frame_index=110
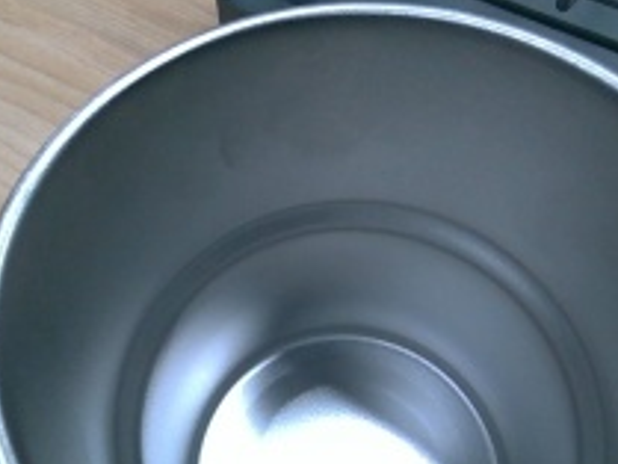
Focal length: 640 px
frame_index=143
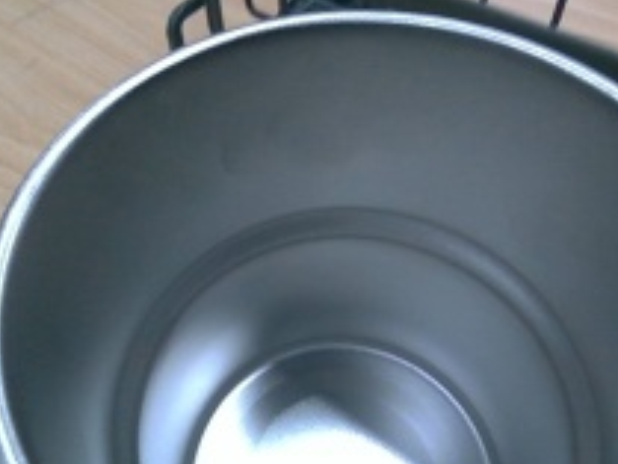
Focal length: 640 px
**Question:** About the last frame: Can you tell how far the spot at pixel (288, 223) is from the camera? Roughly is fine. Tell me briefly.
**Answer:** Estimated at 10 cm.

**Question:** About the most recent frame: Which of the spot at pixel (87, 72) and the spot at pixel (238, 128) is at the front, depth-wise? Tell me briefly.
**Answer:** The spot at pixel (238, 128) is the nearer one.

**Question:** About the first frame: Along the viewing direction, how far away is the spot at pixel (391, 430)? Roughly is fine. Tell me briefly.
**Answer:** Estimated at 11 cm.

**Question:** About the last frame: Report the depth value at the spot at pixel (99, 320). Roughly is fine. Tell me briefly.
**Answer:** Its depth is about 8 cm.

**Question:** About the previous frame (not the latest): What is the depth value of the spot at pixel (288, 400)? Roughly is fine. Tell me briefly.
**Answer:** That's 11 cm.

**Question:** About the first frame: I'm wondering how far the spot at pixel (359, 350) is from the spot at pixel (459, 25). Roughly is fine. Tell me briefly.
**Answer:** Estimated: 6 cm.

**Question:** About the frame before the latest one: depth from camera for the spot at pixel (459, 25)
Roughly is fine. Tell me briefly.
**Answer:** Around 8 cm.

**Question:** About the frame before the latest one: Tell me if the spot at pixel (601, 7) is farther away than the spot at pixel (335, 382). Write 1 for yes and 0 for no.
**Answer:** 1

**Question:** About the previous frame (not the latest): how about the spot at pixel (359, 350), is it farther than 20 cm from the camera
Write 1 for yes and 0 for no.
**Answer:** 0

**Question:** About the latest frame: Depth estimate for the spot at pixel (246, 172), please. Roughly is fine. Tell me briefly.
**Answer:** Its depth is about 9 cm.

